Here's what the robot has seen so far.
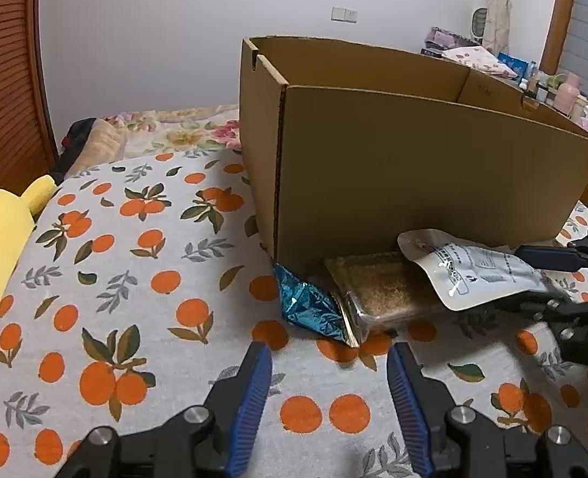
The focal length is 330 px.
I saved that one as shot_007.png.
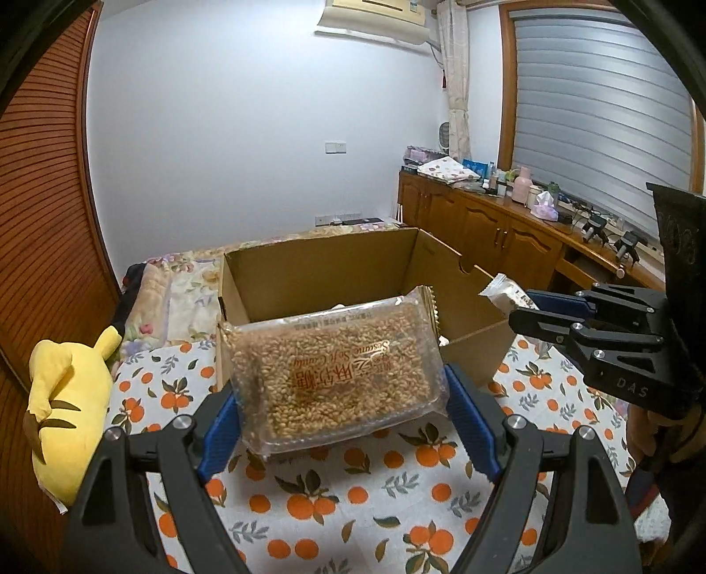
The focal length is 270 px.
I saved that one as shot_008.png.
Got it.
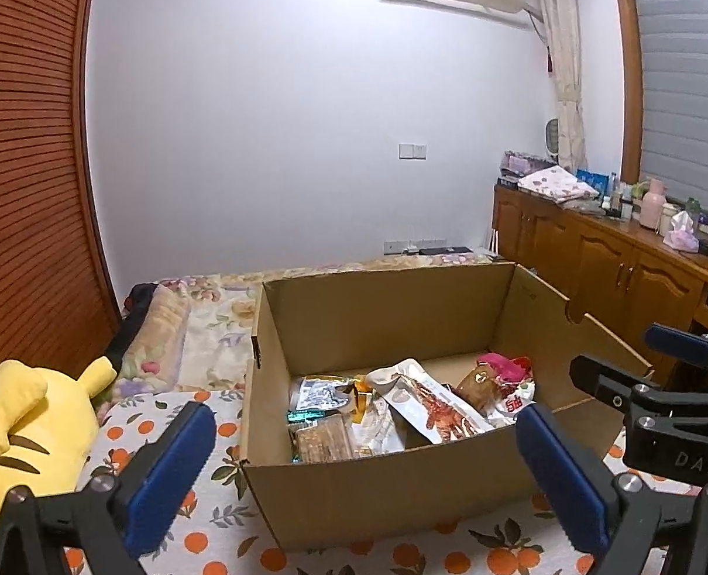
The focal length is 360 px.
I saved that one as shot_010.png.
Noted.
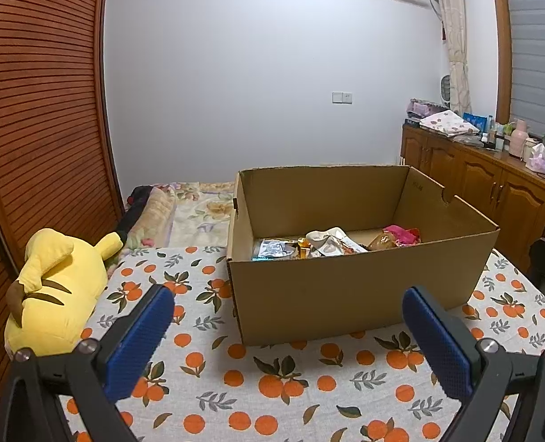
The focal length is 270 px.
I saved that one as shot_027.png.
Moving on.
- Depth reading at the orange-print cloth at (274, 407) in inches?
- Around 8.4 inches.
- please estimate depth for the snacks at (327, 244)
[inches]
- Around 15.6 inches.
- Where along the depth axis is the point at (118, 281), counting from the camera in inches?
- Around 14.5 inches.
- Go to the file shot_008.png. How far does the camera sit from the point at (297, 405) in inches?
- Around 3.6 inches.
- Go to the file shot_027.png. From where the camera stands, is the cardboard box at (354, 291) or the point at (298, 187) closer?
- The cardboard box at (354, 291).
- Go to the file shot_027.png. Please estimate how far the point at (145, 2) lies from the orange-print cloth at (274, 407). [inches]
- Around 94.3 inches.
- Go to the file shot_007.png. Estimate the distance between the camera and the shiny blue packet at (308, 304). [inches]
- Around 6.8 inches.
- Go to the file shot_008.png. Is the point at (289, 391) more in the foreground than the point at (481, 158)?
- Yep.
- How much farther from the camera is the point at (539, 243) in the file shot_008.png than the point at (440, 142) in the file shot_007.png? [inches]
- 38.1 inches.
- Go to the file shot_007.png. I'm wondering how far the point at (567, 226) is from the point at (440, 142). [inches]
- Around 11.2 inches.
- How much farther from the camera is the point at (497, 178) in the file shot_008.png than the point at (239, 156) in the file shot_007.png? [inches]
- 48.8 inches.
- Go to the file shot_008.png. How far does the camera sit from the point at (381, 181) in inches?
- Around 85.9 inches.
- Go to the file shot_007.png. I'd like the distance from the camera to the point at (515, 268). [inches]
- Around 7.6 inches.
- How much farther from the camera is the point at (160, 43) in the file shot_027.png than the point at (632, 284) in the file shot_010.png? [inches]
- 17.5 inches.
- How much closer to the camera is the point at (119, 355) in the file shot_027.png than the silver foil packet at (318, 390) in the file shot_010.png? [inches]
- 11.8 inches.
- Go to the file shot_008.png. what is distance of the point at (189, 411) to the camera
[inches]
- Around 10.1 inches.
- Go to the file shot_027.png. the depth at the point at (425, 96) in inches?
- Around 77.8 inches.
